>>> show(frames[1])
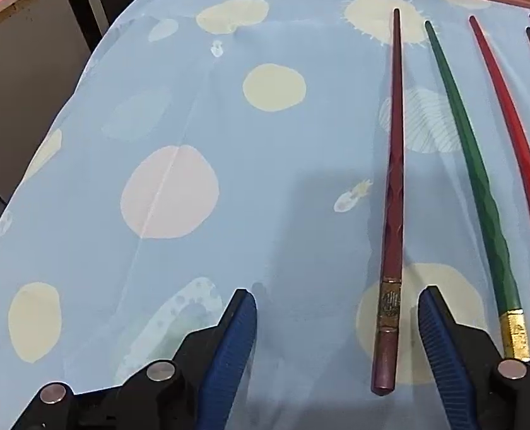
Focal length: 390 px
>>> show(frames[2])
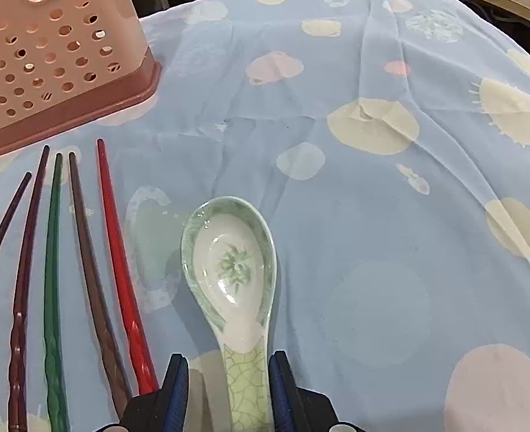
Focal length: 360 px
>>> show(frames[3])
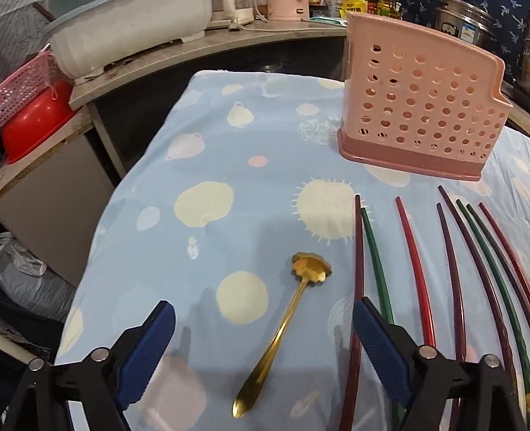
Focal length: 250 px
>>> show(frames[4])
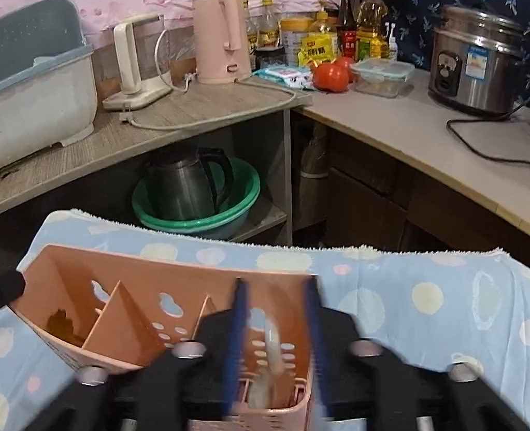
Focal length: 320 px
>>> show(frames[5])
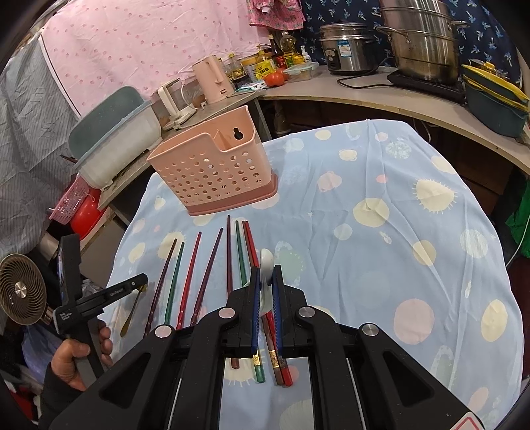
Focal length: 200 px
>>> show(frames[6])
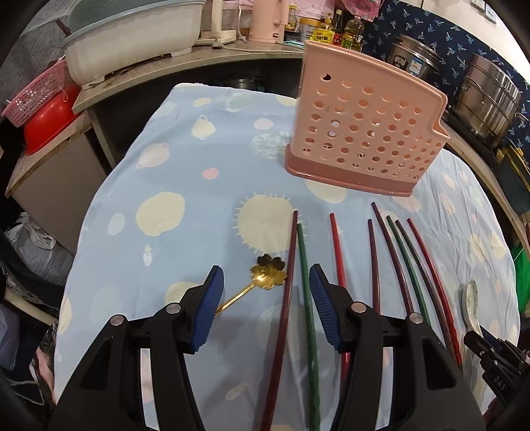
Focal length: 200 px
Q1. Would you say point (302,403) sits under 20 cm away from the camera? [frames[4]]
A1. Yes.

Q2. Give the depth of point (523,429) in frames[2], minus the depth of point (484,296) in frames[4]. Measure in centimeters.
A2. -17.9 cm.

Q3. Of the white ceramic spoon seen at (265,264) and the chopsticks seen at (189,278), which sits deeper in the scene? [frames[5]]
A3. The chopsticks.

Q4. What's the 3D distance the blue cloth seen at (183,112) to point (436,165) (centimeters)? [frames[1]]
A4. 12.9 cm.

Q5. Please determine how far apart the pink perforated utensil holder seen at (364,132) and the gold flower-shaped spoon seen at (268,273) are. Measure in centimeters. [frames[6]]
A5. 16.0 cm.

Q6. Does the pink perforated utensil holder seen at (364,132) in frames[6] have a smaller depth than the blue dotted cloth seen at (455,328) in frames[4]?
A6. Yes.

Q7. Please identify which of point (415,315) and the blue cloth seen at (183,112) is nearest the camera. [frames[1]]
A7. Point (415,315).

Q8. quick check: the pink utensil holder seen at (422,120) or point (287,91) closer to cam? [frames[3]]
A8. The pink utensil holder seen at (422,120).

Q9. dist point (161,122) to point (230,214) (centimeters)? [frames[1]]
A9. 7.2 cm.

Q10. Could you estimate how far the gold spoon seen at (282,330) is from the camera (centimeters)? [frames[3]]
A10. 14.3 cm.

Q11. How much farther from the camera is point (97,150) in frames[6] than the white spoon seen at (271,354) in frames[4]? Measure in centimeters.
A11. 18.8 cm.

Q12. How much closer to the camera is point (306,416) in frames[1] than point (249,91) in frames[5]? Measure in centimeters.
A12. 66.2 cm.

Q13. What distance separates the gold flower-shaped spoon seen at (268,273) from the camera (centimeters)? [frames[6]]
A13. 16.0 cm.

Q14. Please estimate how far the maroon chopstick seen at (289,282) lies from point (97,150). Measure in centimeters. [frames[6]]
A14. 57.4 cm.

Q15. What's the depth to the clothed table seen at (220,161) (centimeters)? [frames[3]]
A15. 25.1 cm.

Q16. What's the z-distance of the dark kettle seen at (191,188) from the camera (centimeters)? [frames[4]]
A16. 76.8 cm.

